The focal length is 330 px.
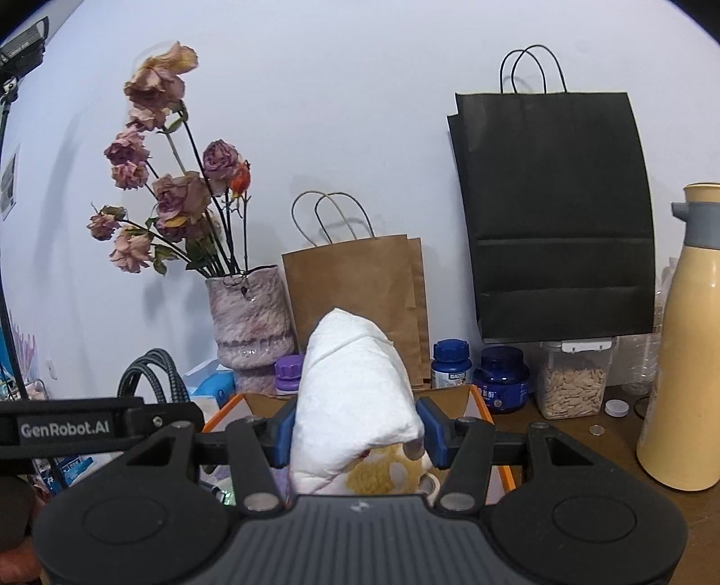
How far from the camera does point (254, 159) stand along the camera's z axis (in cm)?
52.8

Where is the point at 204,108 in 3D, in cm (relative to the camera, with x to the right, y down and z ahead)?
(-32.0, -44.1, 52.2)

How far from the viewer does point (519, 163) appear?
0.338m

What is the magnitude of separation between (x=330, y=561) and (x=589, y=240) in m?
0.426

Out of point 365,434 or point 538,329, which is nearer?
point 365,434

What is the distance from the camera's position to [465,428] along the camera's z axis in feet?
0.310

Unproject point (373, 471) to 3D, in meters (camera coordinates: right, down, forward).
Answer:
(0.010, 0.119, 0.252)

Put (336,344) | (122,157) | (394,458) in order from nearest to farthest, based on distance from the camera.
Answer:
(336,344) → (394,458) → (122,157)

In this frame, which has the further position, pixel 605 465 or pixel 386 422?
pixel 386 422

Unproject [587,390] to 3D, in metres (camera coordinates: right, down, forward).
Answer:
(0.312, 0.091, 0.379)

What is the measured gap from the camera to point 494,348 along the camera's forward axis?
0.484m

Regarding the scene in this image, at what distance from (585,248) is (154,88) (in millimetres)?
519

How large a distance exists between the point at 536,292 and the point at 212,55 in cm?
76.2

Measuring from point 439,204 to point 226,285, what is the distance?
338mm

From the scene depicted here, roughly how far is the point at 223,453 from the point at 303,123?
55.6 cm

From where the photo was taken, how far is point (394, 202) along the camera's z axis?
49.1 centimetres

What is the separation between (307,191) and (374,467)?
0.438 m

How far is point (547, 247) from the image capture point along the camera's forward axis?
0.349 m

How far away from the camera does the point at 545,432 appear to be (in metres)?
0.081

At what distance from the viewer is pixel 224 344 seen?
0.487m

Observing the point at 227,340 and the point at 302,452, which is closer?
the point at 302,452

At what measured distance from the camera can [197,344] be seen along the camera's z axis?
67.4cm

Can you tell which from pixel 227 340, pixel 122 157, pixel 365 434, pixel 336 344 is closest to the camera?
pixel 365 434
